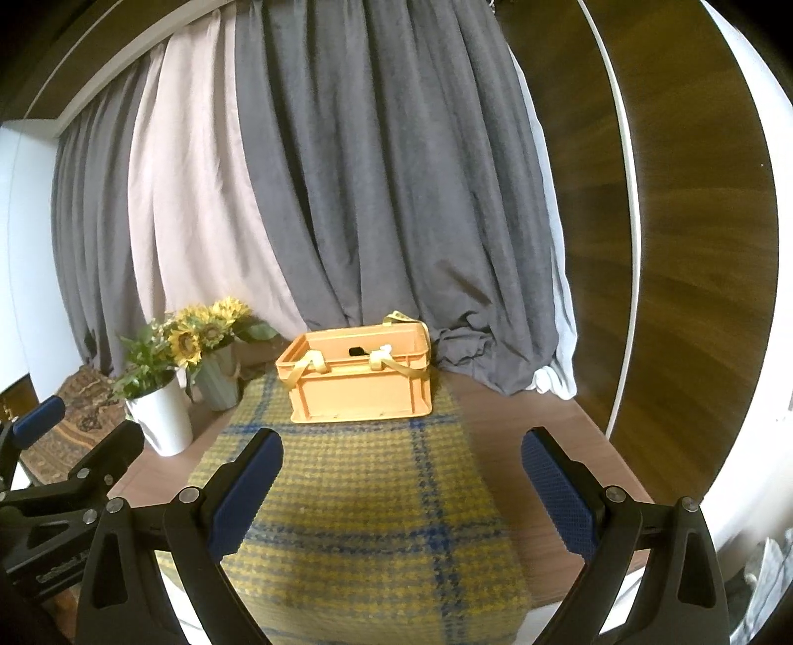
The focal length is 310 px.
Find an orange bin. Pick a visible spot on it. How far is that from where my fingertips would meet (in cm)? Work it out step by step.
Where the fingertips would meet: at (402, 426), depth: about 12.9 cm
Orange bin: at (356, 372), depth: about 54.4 cm
Forward = object depth - fingertip depth = 54.4 - 12.9 = 41.5 cm
Right of the fingertips: about -8.0 cm
Down from the fingertips: about 1.9 cm
Total distance = sqrt(forward^2 + right^2 + down^2) = sqrt(41.5^2 + (-8.0)^2 + 1.9^2) = 42.3 cm
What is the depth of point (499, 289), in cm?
62.6
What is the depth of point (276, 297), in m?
0.78
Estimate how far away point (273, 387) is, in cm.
72.5
